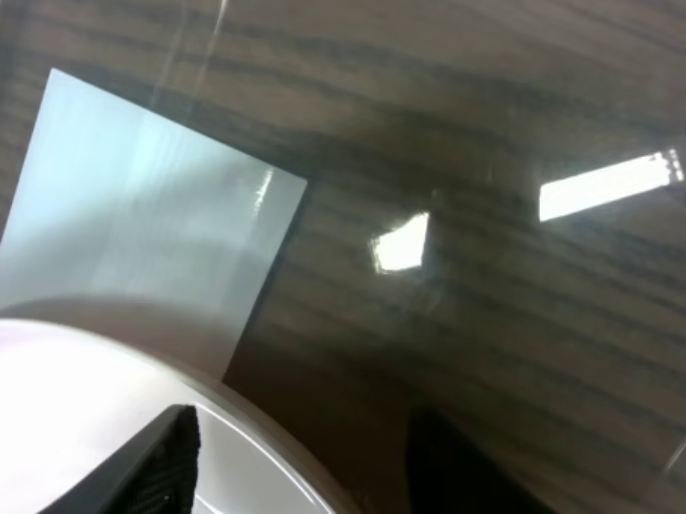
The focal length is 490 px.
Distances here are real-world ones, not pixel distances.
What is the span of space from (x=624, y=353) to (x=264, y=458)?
0.252ft

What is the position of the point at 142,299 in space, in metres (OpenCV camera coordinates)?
(-0.050, 0.011, 0.118)

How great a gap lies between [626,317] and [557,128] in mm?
39

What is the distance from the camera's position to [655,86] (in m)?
0.095

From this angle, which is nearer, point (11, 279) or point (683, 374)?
point (683, 374)

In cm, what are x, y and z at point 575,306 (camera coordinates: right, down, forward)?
(4.5, 1.0, 10.1)

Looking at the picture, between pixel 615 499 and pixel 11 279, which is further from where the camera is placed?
pixel 11 279

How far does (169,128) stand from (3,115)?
5.4 cm

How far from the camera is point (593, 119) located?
9.8cm

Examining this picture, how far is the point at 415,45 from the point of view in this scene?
0.102 m

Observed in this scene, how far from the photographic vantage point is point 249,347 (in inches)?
4.51

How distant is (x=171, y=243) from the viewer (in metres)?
0.115

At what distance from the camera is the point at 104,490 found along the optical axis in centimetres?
5.9

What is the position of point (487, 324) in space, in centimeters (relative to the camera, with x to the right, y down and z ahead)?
(3.0, 1.4, 10.5)

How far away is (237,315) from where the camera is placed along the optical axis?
114 millimetres

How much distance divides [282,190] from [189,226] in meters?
0.025

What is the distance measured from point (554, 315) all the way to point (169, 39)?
105 millimetres

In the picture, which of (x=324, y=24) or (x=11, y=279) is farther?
(x=11, y=279)

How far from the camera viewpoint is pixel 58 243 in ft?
0.399

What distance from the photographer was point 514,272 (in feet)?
0.336
